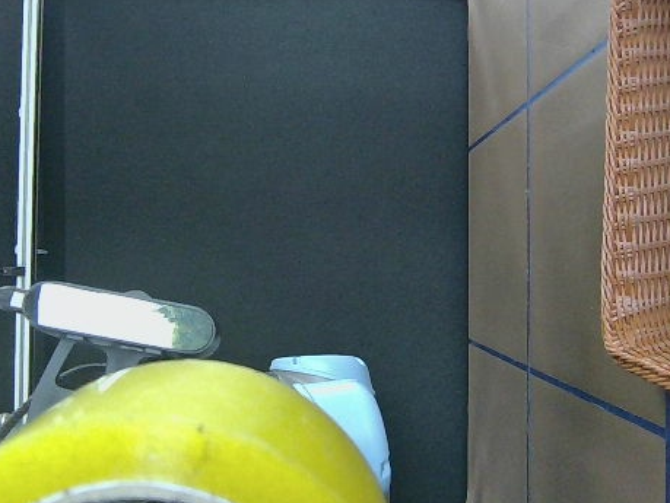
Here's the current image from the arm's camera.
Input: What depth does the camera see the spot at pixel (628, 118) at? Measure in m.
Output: 0.576 meters
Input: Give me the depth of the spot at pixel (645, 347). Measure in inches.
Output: 21.8 inches
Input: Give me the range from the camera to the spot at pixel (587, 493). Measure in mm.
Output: 786 millimeters
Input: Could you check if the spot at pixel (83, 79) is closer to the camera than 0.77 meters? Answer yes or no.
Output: no
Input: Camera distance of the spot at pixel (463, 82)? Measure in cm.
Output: 141.3 centimeters
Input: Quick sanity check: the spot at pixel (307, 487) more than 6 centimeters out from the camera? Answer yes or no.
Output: yes
